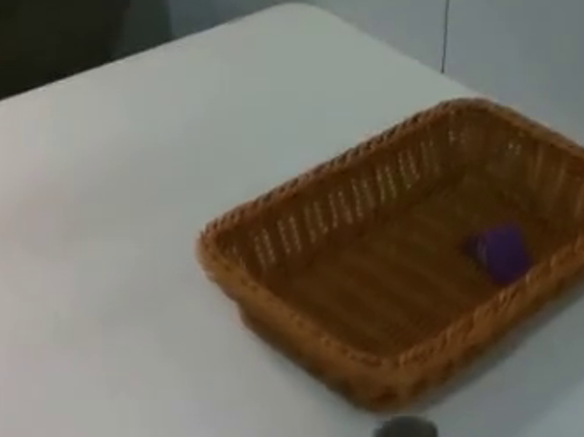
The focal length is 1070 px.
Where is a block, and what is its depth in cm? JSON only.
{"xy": [498, 251], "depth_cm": 76.5}
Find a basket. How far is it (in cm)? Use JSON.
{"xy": [307, 343], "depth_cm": 62.9}
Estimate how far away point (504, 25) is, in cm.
96.0
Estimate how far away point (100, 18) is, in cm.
142.1
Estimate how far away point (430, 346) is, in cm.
63.2
